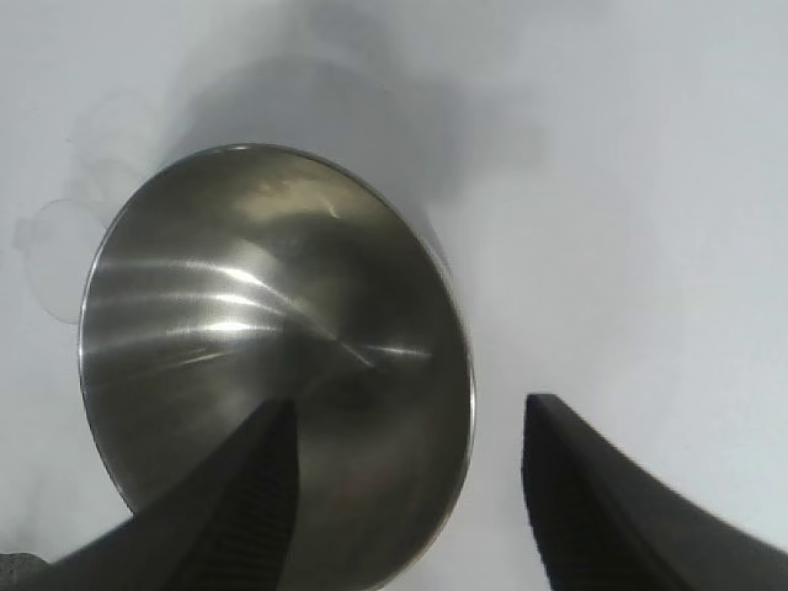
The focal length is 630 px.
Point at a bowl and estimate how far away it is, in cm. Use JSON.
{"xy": [255, 277], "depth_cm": 35.6}
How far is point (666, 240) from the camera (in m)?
0.31
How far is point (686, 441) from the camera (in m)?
0.31
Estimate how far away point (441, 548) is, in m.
0.35
